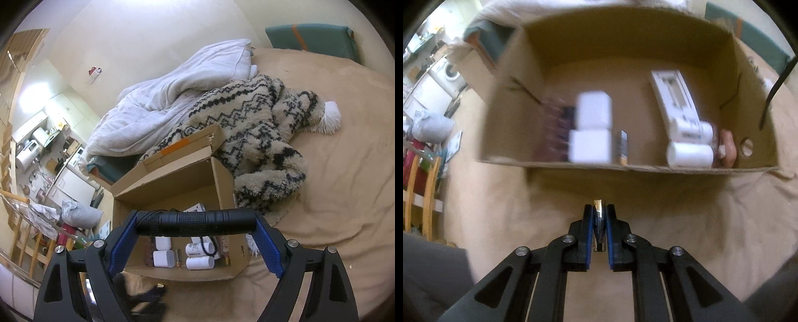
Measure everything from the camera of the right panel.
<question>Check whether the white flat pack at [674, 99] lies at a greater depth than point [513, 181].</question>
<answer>no</answer>
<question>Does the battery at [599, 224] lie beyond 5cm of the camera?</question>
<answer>yes</answer>
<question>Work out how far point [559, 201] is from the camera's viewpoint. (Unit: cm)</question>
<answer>approx. 16.4cm</answer>
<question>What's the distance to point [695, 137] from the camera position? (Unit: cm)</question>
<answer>approx. 13.0cm</answer>
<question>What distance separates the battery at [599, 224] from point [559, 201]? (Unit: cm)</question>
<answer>approx. 7.1cm</answer>
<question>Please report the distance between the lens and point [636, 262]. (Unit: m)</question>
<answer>approx. 0.062m</answer>
